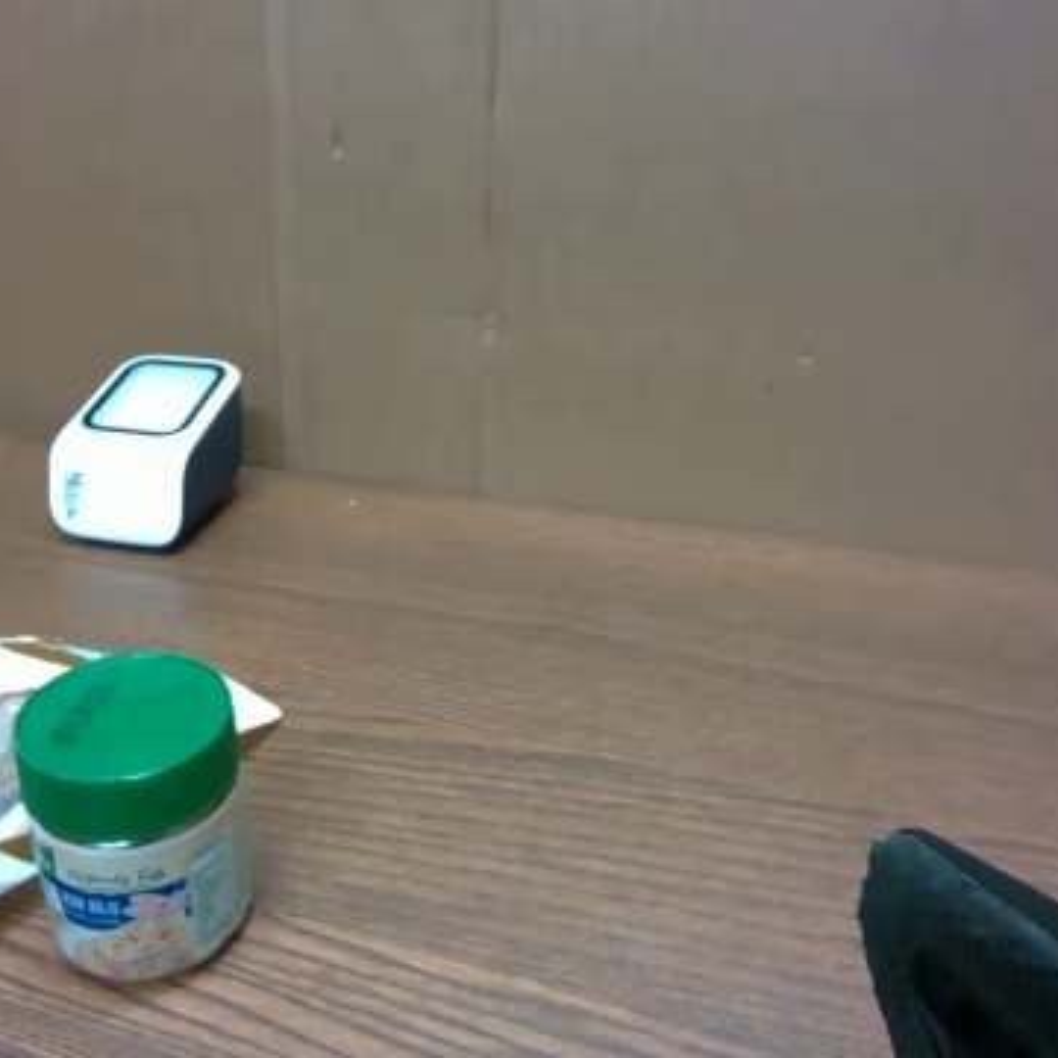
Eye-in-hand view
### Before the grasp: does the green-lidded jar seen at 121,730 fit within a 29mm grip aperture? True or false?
False

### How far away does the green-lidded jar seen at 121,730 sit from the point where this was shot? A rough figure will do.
285mm

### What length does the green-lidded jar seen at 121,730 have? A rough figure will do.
101mm

